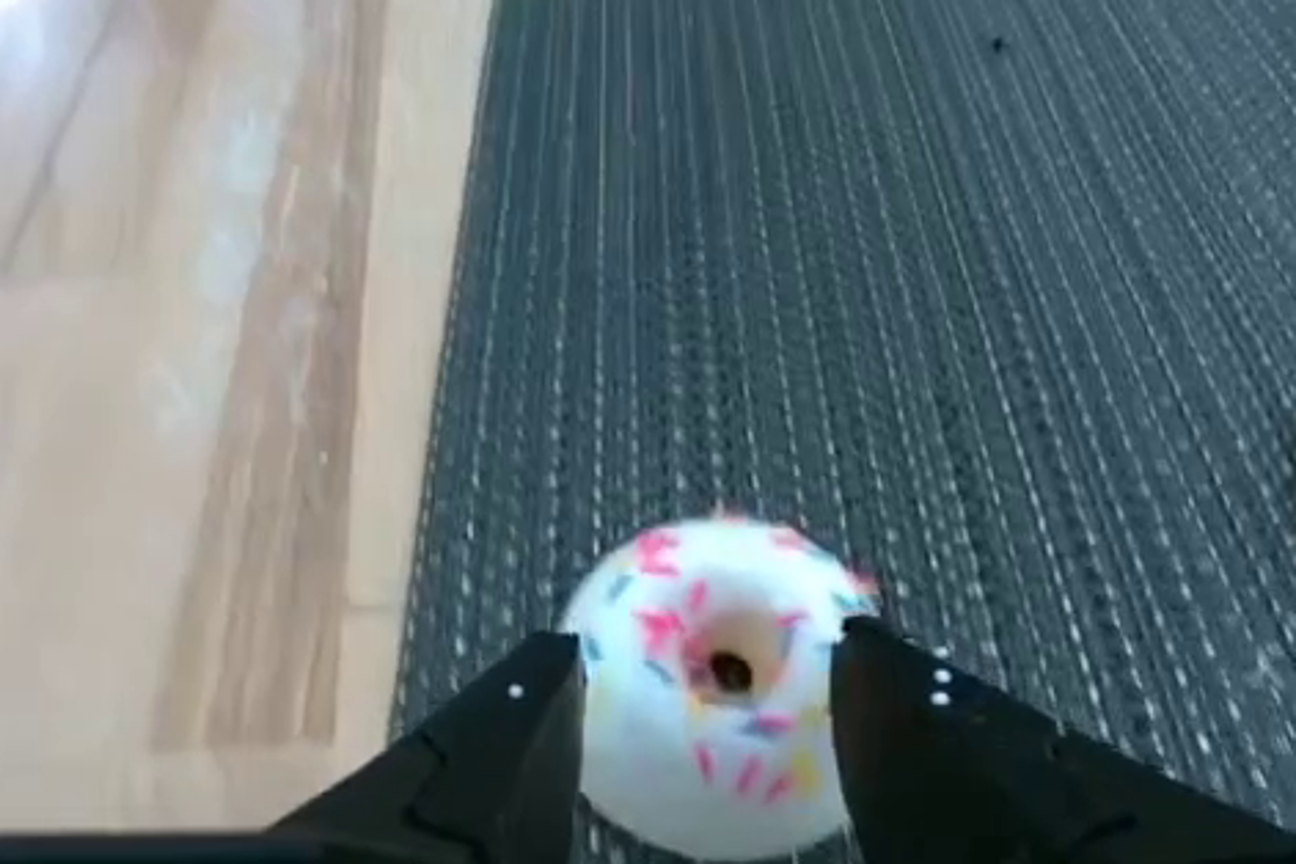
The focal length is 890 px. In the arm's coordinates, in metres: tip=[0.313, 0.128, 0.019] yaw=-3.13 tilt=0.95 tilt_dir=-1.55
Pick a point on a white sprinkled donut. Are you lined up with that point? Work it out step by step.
White sprinkled donut: at (719, 683)
Where the gripper would land if lowered straight down: (700, 683)
Error right in the picture ~ 0.003 m
Error up in the picture ~ 0.003 m
Picture right, in the arm's axes = (cos(yaw), sin(yaw)) = (cos(-3.13), sin(-3.13)) = (-1.000, -0.012)
Picture up, in the arm's axes = (-sin(yaw), cos(yaw)) = (0.012, -1.000)
Move = error right * picture right + error up * picture up = 0.003 * (-1.000, -0.012) + 0.003 * (0.012, -1.000) = (-0.003, -0.003) m
Goal = tip + move = (0.313, 0.128) + (-0.003, -0.003) = (0.310, 0.125) m
Distance to move = sqrt((-0.003)**2 + (-0.003)**2) = 0.004 m
Lined up (within 0.02 m)? 0.004 < 0.02, so yes
